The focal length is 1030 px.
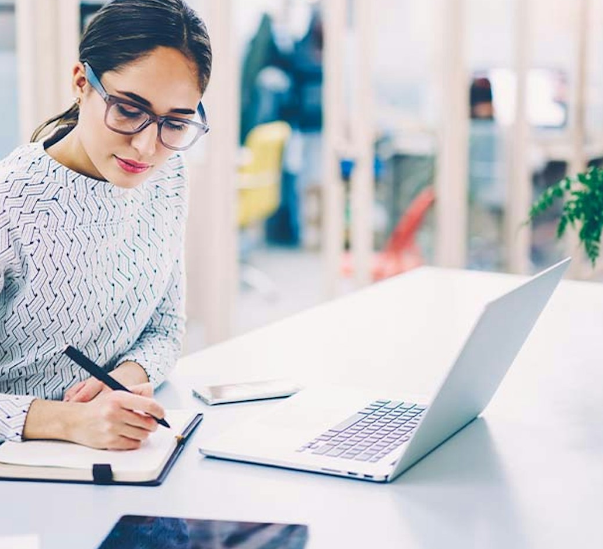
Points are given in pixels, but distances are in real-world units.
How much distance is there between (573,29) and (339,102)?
2.15m

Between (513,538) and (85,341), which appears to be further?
(85,341)

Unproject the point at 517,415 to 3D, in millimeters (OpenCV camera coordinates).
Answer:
(307, 200, 1476)

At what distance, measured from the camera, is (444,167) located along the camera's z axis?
5113mm

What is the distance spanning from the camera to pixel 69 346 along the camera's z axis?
1330 mm

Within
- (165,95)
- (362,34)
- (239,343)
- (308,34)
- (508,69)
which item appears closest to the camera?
(165,95)

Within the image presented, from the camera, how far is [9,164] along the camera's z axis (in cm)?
146

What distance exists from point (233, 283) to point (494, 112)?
2.05 meters

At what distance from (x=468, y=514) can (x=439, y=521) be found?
0.04 m

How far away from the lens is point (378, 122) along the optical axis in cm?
478

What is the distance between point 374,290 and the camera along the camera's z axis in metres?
2.28

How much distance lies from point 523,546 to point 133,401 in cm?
50

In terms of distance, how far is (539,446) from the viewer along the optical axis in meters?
1.35

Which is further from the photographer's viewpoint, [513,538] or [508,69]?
[508,69]

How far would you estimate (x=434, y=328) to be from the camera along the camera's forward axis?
6.47 ft

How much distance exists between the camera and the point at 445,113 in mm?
5091

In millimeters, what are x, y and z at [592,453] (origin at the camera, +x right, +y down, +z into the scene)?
(373, 229, 1335)

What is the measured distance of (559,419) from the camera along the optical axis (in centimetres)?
146

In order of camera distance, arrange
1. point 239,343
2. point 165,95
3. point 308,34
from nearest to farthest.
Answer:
point 165,95
point 239,343
point 308,34

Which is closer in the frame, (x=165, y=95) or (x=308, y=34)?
(x=165, y=95)

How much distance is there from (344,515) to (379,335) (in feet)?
2.69

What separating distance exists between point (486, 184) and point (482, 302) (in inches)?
131

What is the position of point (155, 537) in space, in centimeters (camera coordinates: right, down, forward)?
(-15, 26, 104)
